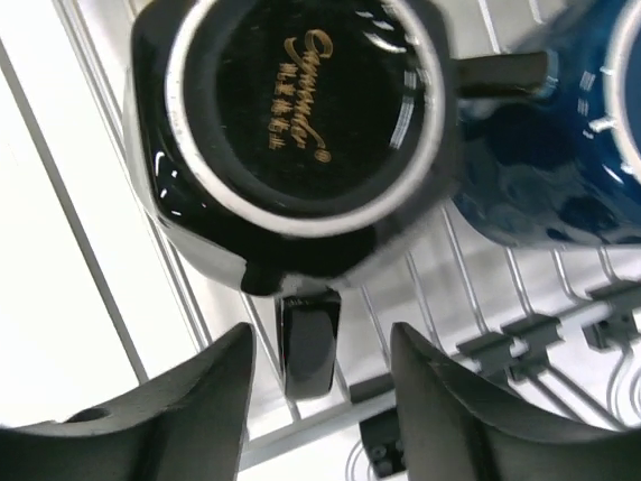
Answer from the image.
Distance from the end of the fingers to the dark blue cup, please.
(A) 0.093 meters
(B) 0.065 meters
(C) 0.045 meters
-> (A) 0.093 meters
